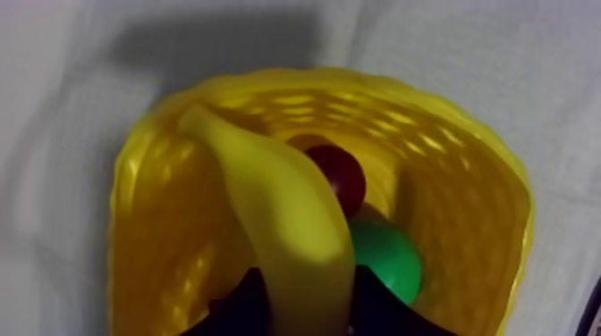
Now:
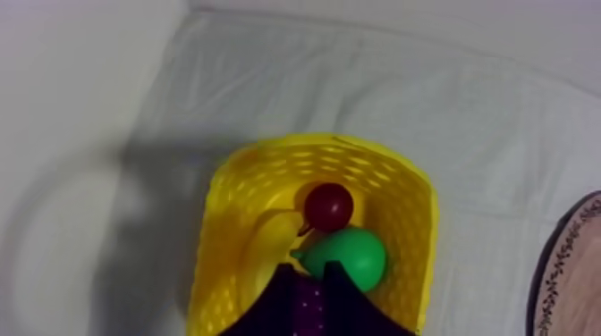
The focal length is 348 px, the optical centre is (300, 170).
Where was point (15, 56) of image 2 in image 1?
out of view
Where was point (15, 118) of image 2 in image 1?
out of view
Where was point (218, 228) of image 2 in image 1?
[150, 231]
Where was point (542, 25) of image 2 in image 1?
out of view
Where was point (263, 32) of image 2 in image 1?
out of view
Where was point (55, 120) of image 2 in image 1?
out of view
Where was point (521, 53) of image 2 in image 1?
out of view
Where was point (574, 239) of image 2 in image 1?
out of view
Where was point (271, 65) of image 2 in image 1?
out of view
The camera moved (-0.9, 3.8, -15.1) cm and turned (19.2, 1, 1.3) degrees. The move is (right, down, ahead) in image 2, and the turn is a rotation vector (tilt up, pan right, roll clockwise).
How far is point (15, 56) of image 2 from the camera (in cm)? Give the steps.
Match in image 1: out of view, so can't triangulate
Estimated depth ≈ 21.3 cm
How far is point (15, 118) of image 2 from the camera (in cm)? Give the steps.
Match in image 1: out of view, so can't triangulate
Estimated depth ≈ 22.9 cm
